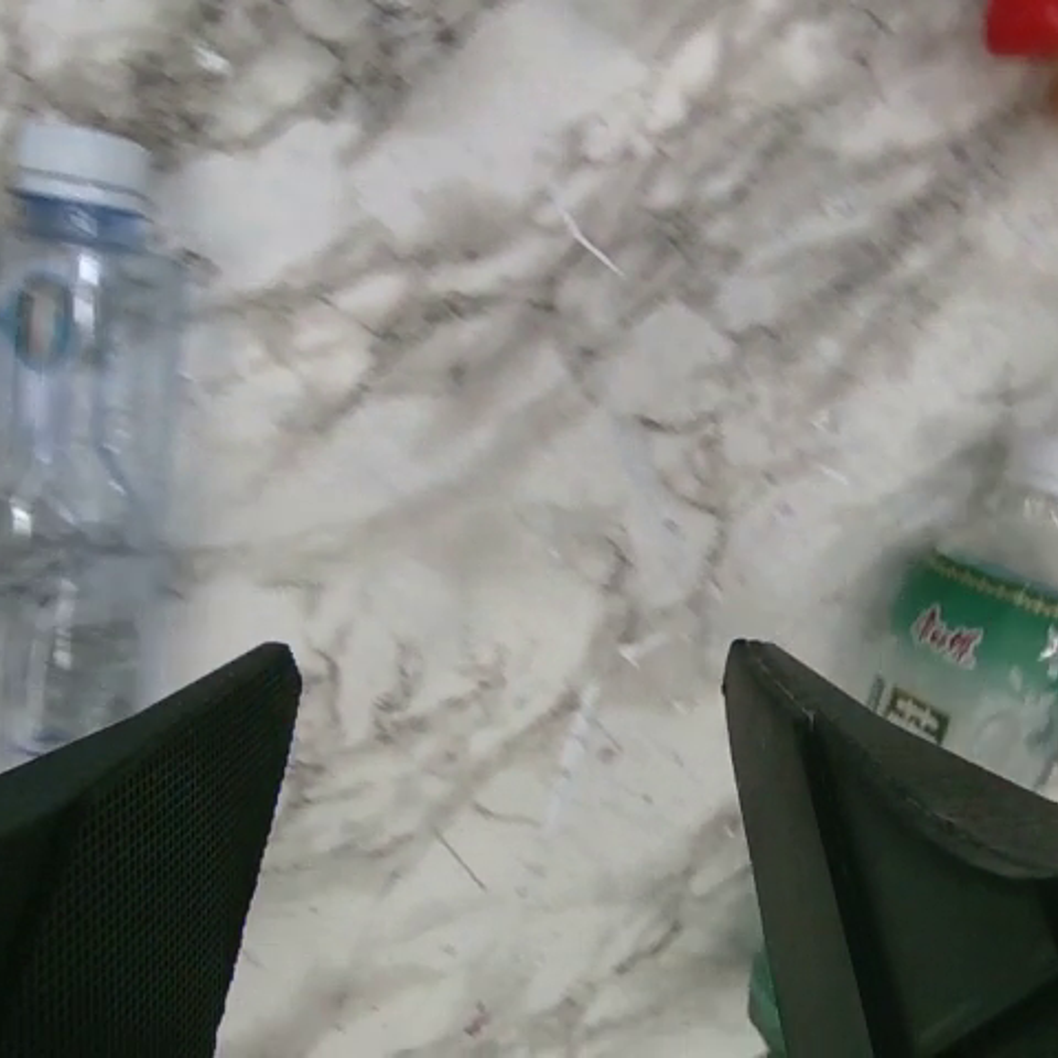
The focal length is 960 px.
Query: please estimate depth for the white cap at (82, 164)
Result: About 24.1 centimeters.
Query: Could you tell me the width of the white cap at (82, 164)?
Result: About 1.9 centimeters.
